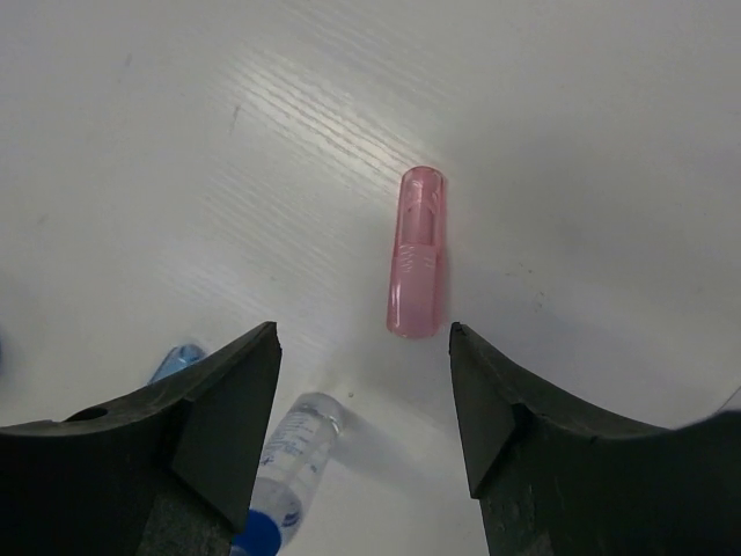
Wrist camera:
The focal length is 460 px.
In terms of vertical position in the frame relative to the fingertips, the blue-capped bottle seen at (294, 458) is further down.
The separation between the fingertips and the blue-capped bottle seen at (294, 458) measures 9.3 centimetres.
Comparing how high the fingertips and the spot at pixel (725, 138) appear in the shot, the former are lower.
